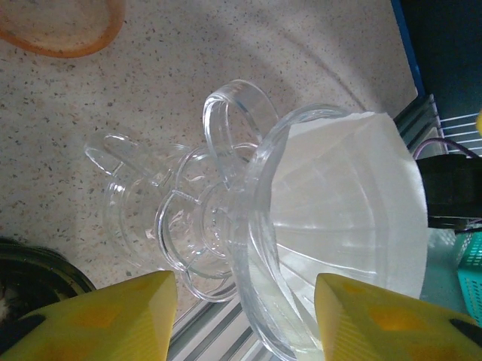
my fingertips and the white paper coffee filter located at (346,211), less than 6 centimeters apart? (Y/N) N.
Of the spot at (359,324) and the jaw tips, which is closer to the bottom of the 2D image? The spot at (359,324).
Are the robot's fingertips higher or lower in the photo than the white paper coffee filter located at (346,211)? Lower.
